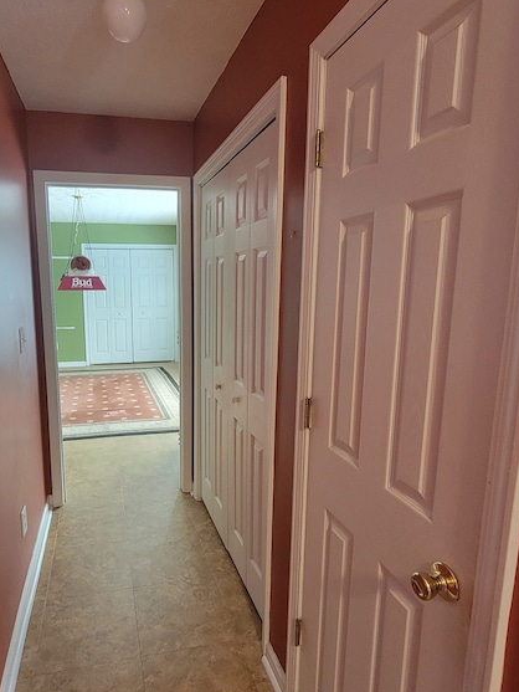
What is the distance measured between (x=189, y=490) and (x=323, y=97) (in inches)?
103

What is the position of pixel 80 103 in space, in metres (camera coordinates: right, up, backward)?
(-1.02, 1.35, -2.47)

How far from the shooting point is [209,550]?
245cm

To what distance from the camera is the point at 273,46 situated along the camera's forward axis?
159 centimetres

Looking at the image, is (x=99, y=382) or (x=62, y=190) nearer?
(x=62, y=190)

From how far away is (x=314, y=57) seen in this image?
1.28 metres

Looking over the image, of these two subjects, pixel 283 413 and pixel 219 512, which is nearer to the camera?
pixel 283 413

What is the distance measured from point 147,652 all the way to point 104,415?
3284 millimetres

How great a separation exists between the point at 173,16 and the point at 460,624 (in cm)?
205

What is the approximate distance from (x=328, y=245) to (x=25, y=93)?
2074mm

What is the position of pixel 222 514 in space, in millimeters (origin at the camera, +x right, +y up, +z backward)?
(-219, -962, -2502)

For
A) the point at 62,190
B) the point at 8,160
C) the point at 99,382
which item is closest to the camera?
the point at 8,160

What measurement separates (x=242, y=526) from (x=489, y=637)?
157 cm

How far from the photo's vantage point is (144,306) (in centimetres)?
748

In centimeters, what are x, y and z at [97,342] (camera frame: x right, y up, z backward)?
(-270, 5, -717)

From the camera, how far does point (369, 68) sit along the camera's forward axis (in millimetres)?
1057

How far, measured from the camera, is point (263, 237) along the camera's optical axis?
5.80 feet

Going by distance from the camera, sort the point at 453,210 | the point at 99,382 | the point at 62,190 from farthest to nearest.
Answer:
the point at 99,382
the point at 62,190
the point at 453,210

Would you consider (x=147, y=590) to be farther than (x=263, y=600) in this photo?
Yes

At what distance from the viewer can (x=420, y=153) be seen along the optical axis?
904mm

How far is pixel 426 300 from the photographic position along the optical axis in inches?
35.2

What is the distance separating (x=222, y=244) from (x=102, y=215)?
15.5ft

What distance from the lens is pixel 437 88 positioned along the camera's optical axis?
86 cm
